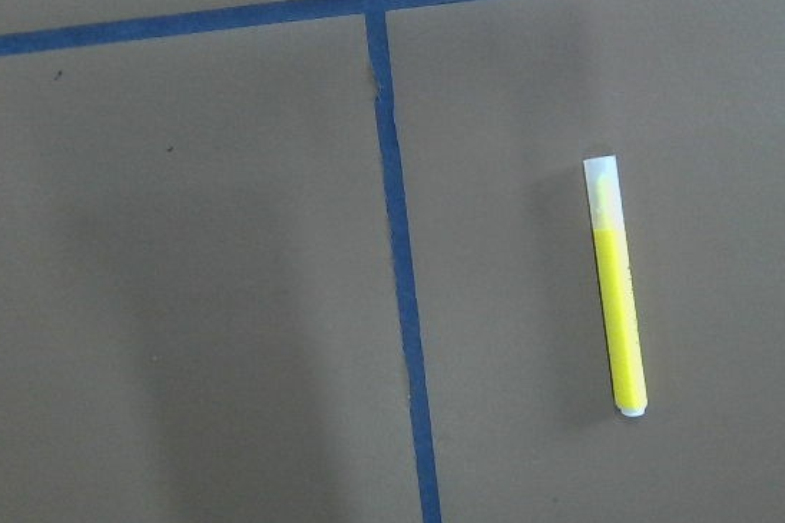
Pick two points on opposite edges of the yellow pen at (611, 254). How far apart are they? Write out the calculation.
Actual span ≈ 13.4 cm
Edges: (599, 158), (632, 417)
Span in pixels = √((632 − 599)² + (417 − 158)²) = 261 px
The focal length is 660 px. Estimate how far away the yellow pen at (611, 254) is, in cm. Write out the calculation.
Distance from the camera = focal length × actual span / span in pixels = 660 × 13.4 / 261 = 33.9 cm
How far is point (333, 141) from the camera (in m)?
0.332
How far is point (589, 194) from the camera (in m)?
0.333
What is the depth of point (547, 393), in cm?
34.6
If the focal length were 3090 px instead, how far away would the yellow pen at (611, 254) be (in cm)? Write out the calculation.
Distance from the camera = focal length × actual span / span in pixels = 3090 × 13.4 / 261 = 158.6 cm
